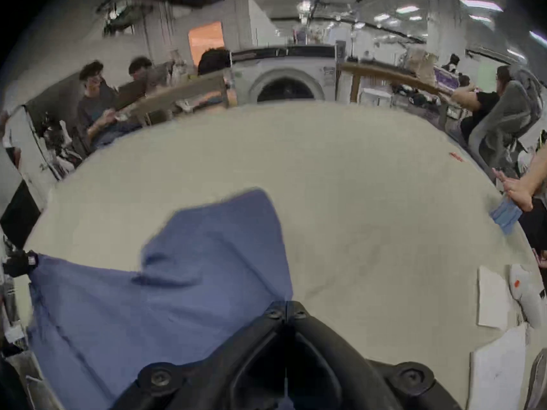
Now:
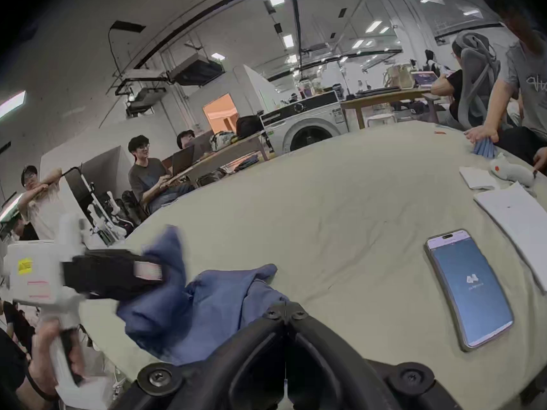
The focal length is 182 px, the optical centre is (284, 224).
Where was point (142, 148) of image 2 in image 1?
[93, 76]
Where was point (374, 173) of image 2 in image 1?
[346, 211]
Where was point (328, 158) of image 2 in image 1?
[289, 136]
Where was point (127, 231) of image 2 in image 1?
[73, 167]
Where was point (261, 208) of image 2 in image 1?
[151, 219]
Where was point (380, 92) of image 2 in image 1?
[390, 68]
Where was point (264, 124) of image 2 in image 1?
[233, 62]
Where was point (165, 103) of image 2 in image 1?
[147, 23]
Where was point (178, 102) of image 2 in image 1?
[163, 23]
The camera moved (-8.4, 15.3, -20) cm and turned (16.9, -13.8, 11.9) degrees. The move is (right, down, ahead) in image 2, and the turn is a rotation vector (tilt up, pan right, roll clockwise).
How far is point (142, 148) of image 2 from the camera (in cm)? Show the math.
Match in image 1: (93, 76)
Lens distortion: too large to triangulate
Depth by eye ≈ 135.9 cm
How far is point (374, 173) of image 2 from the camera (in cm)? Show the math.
Match in image 1: (346, 211)
Lens distortion: too large to triangulate
Depth by eye ≈ 40.8 cm
